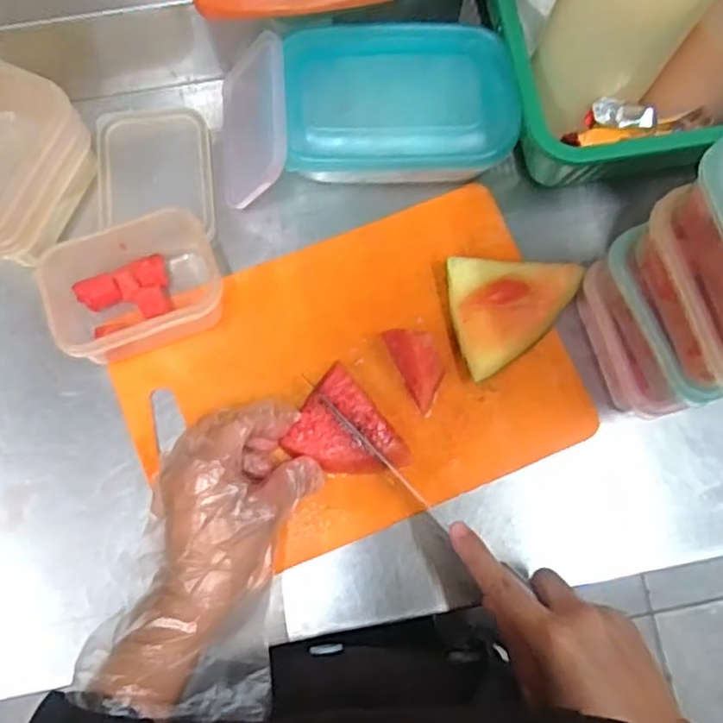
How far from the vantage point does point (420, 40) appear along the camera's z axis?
48.7 centimetres

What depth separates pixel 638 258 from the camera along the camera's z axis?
15.31 inches

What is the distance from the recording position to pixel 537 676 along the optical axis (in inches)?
14.43

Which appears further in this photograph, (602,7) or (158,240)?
(158,240)

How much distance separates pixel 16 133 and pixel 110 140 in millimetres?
61

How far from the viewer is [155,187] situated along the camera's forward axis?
49.5cm

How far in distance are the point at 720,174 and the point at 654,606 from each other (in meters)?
1.181

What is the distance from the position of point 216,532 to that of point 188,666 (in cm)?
7.2

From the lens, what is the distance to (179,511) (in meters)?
0.383

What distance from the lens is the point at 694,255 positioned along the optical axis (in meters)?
0.342

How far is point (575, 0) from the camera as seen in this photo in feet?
1.325

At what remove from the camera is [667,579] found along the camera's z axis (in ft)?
4.172

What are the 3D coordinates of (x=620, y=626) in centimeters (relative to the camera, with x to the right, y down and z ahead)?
(14.2, 14.5, 37.5)

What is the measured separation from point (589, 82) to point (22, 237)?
0.374m

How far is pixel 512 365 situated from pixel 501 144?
149 millimetres

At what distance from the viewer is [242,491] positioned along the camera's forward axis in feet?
1.281

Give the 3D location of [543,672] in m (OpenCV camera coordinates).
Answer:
(0.096, 0.164, 0.360)

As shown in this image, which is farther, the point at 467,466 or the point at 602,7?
the point at 467,466

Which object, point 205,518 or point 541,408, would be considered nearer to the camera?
point 205,518

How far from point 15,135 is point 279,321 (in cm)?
21.7

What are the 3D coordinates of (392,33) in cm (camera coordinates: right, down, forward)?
(2.2, -23.5, 49.0)
